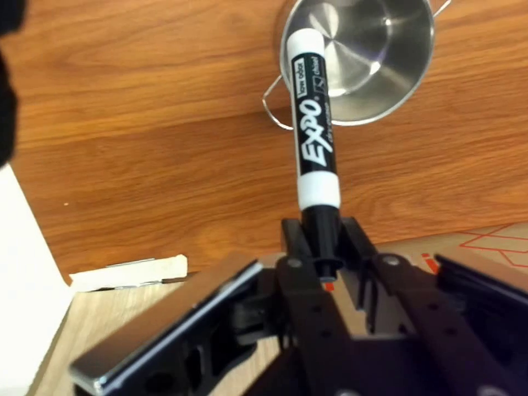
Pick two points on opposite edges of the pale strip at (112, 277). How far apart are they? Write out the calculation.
Real span ≈ 11.9 cm
Opposite edges: (71, 284), (187, 265)
Span in the image = √((187 − 71)² + (284 − 265)²) = 118 px
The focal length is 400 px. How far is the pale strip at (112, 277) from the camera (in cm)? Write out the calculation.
Depth = focal length × real span ÷ span in the image = 400 × 11.9 ÷ 118 = 40.3 cm
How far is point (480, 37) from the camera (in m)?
0.309
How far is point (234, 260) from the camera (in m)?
0.130
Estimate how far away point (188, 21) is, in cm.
29.8
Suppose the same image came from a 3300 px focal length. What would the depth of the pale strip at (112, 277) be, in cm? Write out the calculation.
Depth = focal length × real span ÷ span in the image = 3300 × 11.9 ÷ 118 = 332.8 cm
